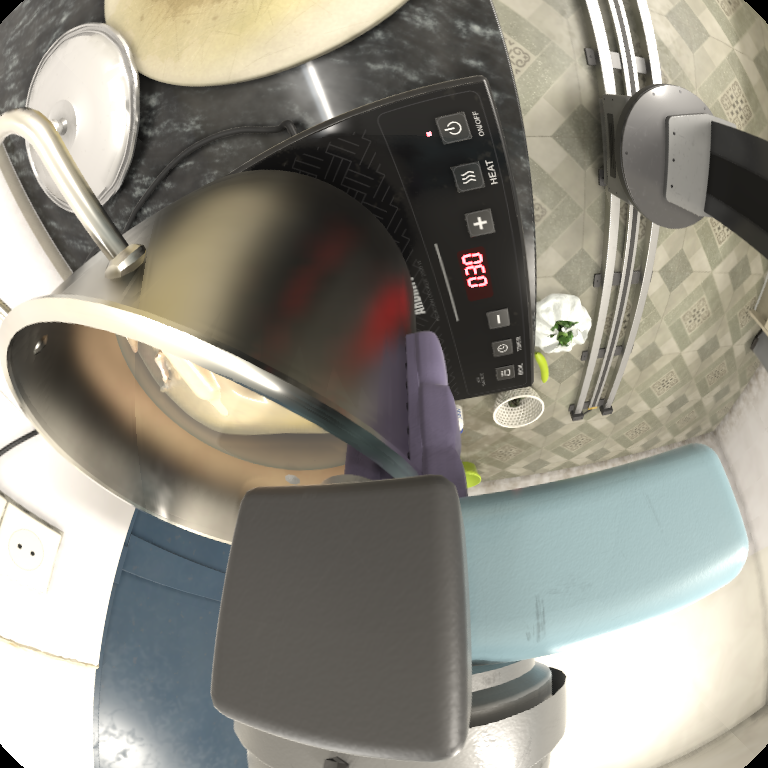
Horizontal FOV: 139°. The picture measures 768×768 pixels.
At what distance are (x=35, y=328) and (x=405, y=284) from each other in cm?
15.6

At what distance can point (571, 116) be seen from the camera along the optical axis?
586 mm

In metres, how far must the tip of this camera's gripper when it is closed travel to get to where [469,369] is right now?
0.186

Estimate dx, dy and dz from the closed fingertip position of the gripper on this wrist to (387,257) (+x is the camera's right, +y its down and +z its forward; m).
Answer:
(-0.005, -0.042, 0.010)

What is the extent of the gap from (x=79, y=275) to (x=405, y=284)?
128mm

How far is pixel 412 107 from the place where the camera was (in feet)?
0.433

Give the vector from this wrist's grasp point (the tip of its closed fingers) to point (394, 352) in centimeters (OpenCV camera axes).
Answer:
(-0.3, 0.2, -2.1)

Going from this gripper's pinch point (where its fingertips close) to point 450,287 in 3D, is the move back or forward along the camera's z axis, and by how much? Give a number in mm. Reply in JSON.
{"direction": "forward", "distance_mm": 108}

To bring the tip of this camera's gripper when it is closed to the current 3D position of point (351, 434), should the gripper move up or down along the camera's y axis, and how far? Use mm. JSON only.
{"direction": "down", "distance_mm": 21}

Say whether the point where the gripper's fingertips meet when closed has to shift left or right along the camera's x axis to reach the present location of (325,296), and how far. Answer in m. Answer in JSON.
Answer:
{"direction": "left", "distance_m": 0.021}

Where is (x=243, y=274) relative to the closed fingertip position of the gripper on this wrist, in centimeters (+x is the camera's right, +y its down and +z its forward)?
(-3.8, -1.3, -5.5)

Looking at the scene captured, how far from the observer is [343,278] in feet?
0.291

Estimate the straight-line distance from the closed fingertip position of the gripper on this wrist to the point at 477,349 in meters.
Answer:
0.171

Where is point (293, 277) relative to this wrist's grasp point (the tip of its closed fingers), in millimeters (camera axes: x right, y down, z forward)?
(-29, -14, -45)

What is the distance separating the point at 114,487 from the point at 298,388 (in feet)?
0.588

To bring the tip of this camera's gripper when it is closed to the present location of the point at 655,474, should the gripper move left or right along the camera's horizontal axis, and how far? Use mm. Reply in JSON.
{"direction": "right", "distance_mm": 45}

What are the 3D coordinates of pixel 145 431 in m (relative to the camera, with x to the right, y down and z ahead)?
(-0.156, 0.031, 0.166)

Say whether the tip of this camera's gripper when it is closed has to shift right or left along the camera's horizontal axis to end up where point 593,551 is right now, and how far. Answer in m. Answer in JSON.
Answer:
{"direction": "right", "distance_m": 0.028}

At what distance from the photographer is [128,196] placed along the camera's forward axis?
0.691 ft

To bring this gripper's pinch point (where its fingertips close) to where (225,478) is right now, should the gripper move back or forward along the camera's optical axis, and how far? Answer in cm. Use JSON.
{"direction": "forward", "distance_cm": 7.8}
